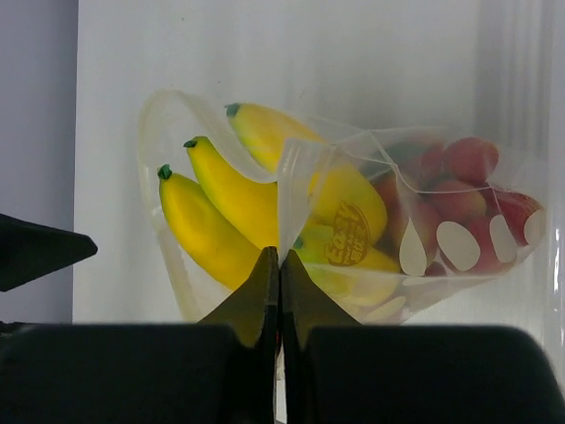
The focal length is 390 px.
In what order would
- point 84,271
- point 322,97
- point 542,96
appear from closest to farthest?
point 542,96, point 322,97, point 84,271

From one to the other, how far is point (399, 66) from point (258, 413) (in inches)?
15.14

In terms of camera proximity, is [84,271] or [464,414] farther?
[84,271]

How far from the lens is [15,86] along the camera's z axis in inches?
25.17

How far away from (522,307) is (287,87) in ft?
1.077

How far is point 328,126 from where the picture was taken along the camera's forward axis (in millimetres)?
423

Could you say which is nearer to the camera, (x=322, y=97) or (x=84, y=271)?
(x=322, y=97)

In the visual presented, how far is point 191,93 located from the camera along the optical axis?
53.6 centimetres

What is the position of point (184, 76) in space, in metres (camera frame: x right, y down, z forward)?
(-0.139, -0.191, 0.542)

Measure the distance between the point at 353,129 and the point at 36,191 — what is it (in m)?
0.583

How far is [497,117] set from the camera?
0.338m

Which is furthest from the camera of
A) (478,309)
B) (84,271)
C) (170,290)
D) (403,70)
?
(84,271)

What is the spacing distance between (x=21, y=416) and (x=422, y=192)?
0.311 meters

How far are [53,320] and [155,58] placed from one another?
0.526m

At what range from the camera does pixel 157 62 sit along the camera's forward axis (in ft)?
1.872

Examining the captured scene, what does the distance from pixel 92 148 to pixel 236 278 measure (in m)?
0.597

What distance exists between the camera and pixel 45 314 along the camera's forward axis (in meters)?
0.722

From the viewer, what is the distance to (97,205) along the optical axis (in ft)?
2.167

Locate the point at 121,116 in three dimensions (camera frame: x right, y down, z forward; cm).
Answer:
(-26.1, -15.5, 62.0)

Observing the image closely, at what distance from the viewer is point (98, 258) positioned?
66.5 centimetres

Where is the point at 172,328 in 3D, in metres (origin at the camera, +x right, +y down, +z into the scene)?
(-0.010, 0.010, 0.035)

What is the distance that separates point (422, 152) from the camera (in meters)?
0.343

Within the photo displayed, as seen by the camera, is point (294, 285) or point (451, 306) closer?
point (294, 285)
